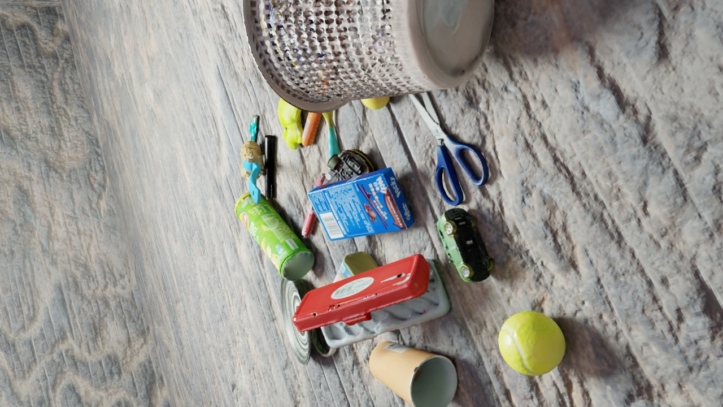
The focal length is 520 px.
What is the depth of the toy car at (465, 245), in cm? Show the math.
Edges: (449, 209), (480, 281)
Real size across the view ≈ 9.3 cm
Apparent size = √((480 - 449)² + (281 - 209)²) = 78 px
Depth = focal length · real size / apparent size = 520 · 9.3 / 78 = 62.0 cm
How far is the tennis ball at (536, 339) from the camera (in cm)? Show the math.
Edges: (498, 343), (565, 343)
Real size across the view ≈ 7.0 cm
Apparent size = 565 - 498 = 67 px
Depth = focal length · real size / apparent size = 520 · 7.0 / 67 = 54.3 cm
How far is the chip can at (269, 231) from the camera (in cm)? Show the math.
Edges: (240, 196), (306, 274)
Real size across the view ≈ 19.9 cm
Apparent size = √((306 - 240)² + (274 - 196)²) = 102 px
Depth = focal length · real size / apparent size = 520 · 19.9 / 102 = 101.5 cm
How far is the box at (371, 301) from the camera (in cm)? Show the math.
Edges: (291, 322), (440, 276)
Real size across the view ≈ 21.3 cm
Apparent size = √((440 - 291)² + (322 - 276)²) = 156 px
Depth = focal length · real size / apparent size = 520 · 21.3 / 156 = 71.0 cm
